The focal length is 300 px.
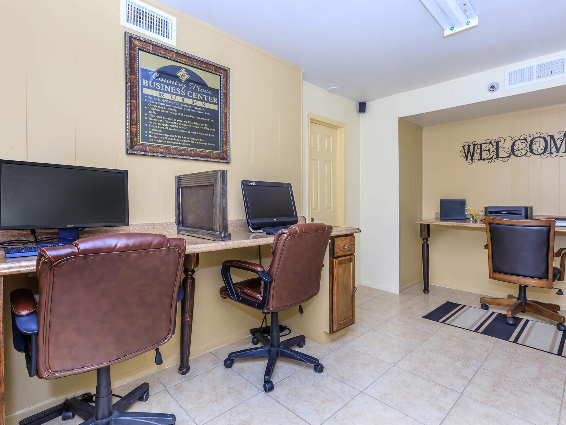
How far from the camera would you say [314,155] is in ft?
11.8

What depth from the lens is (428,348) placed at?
2.48m

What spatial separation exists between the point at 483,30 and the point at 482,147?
178cm

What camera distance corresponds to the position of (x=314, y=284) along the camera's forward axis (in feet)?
6.83

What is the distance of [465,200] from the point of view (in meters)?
3.90

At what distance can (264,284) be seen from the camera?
1.83 metres

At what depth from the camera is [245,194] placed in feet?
7.91

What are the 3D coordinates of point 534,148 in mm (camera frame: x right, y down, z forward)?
(2904, -736, 3573)

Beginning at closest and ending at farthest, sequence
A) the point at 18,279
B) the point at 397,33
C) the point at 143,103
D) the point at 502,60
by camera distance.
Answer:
the point at 18,279
the point at 143,103
the point at 397,33
the point at 502,60

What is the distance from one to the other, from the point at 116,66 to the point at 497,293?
462 cm

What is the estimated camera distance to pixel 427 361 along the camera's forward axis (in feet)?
7.47

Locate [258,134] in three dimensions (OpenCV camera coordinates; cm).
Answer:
(-22, -72, 274)

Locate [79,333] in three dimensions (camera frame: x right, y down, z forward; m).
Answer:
(-0.78, 0.46, 1.12)

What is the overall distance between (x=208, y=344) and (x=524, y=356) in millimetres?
2454

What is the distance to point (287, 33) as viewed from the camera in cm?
248

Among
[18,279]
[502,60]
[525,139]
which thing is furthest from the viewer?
[525,139]

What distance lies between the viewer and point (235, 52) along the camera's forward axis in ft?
8.36

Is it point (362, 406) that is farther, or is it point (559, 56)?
point (559, 56)

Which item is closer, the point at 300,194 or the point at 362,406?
the point at 362,406

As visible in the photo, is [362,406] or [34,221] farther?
[362,406]

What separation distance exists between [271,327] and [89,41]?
2.17 m

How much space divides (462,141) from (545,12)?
1933 mm

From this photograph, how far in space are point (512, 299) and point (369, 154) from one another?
7.53 ft
